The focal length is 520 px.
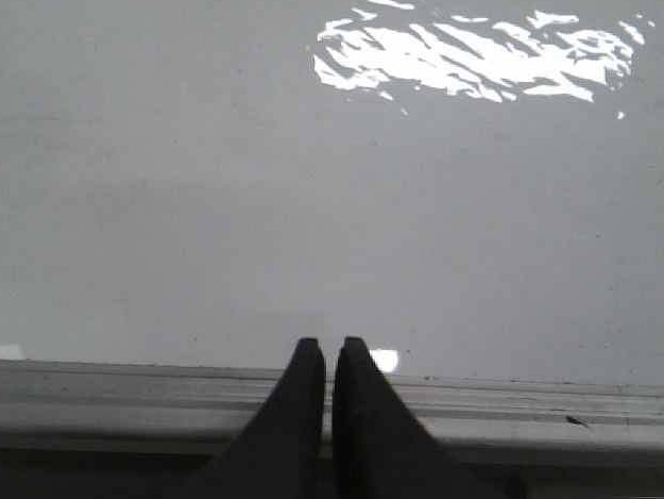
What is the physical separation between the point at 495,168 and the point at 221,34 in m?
0.116

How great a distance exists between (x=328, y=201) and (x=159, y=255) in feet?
0.208

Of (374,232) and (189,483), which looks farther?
(374,232)

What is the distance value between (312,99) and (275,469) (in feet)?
0.503

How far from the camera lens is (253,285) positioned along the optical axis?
18.7cm

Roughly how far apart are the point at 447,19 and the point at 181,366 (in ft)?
0.527

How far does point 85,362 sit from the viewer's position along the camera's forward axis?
0.587 ft

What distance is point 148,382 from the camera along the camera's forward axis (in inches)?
6.61

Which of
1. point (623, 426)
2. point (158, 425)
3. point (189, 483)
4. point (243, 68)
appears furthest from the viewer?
point (243, 68)

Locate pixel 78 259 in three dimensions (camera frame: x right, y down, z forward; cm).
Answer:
(-8.9, 0.3, 18.5)

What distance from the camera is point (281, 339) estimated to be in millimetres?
185

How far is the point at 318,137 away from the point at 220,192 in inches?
1.63

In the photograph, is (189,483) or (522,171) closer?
(189,483)

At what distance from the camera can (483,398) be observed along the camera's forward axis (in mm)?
177

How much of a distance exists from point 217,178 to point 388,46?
0.083 metres

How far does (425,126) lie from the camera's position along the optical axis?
0.644ft

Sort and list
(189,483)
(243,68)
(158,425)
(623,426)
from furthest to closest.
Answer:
1. (243,68)
2. (623,426)
3. (158,425)
4. (189,483)

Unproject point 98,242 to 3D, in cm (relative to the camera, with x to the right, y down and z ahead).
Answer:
(-8.2, -0.3, 18.6)

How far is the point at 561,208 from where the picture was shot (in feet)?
0.639

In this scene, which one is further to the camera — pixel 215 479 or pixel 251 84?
pixel 251 84

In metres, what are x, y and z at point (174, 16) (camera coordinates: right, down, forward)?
(-0.060, -0.088, 0.197)

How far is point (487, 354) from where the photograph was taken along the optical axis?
7.35 inches

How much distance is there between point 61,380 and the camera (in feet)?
0.540
